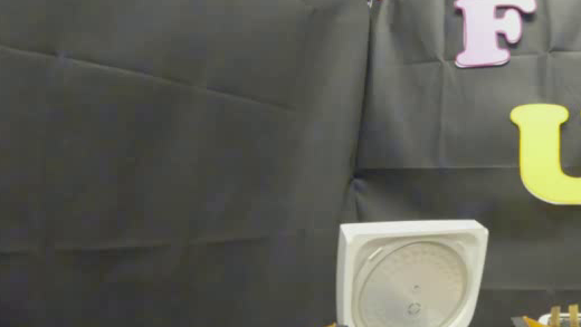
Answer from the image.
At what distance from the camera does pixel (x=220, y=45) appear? 0.95 metres
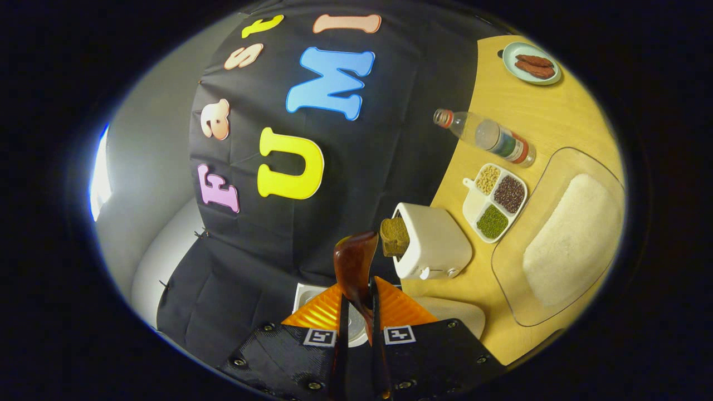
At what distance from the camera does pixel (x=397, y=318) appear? 0.08 metres
